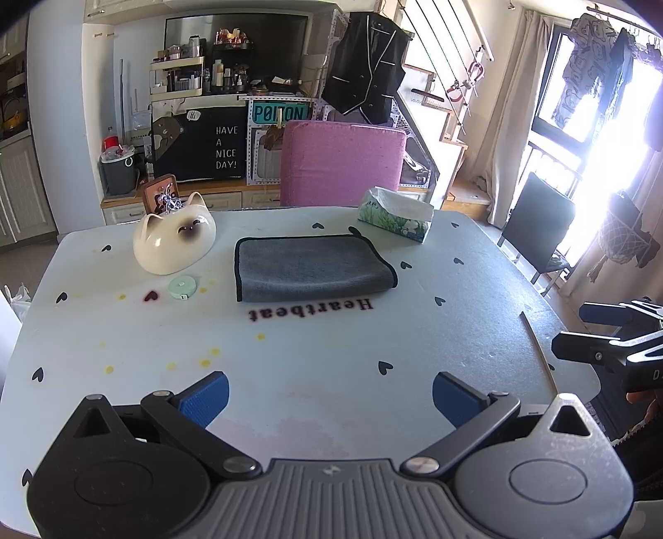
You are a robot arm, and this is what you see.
Q: Need to know how long the tissue box located at [404, 216] is before moving on.
[a] 6.9 in [b] 3.5 in [c] 1.7 in
A: [a]
Q: Which one is farther, camera-wise: the tissue box located at [404, 216] or the grey towel located at [300, 268]?
[a] the grey towel [b] the tissue box
A: [b]
Q: How distant is the tissue box located at [404, 216] from the cream cat-shaped dish located at [169, 242]?
[a] 34.0 in [b] 20.1 in
A: [b]
Q: Between the grey towel located at [300, 268] and the small mint-green round tape measure located at [182, 287], how far is it?
[a] 5.5 in [b] 8.8 in
A: [b]
